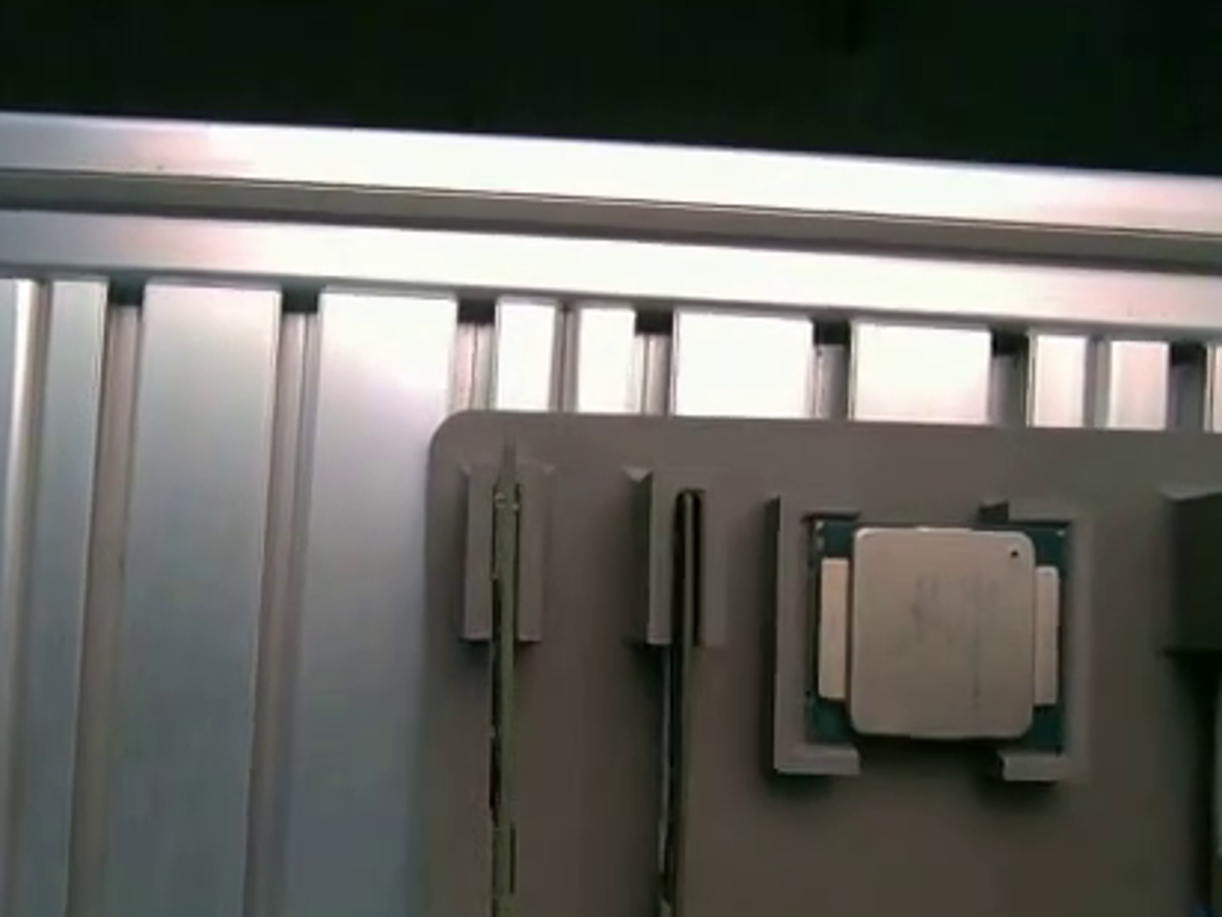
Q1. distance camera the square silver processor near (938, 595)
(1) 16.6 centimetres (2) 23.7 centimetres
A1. (2) 23.7 centimetres

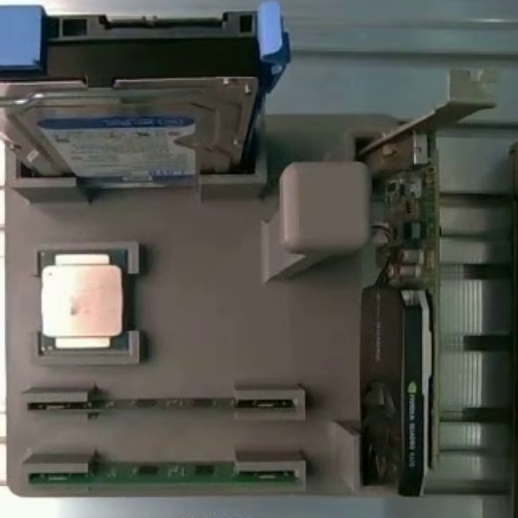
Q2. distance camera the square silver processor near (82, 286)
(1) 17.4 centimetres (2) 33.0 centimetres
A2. (2) 33.0 centimetres

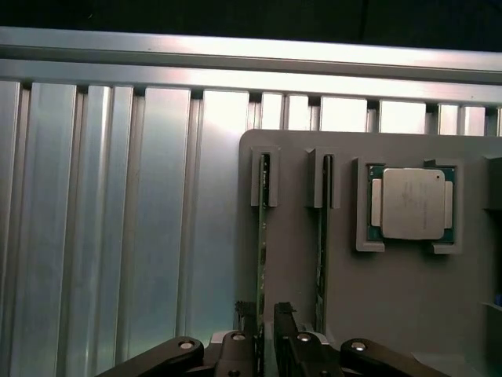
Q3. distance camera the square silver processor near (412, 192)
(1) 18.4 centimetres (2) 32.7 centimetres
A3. (1) 18.4 centimetres

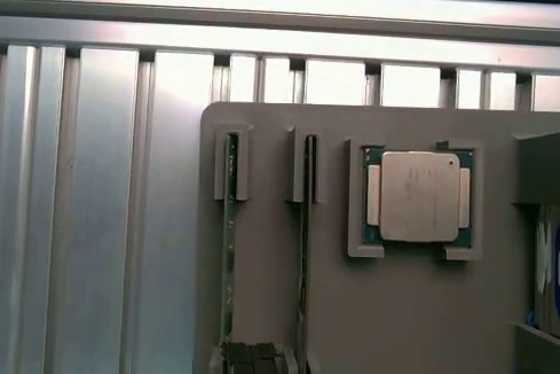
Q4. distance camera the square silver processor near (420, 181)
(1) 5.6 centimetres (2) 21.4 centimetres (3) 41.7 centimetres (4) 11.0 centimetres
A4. (2) 21.4 centimetres

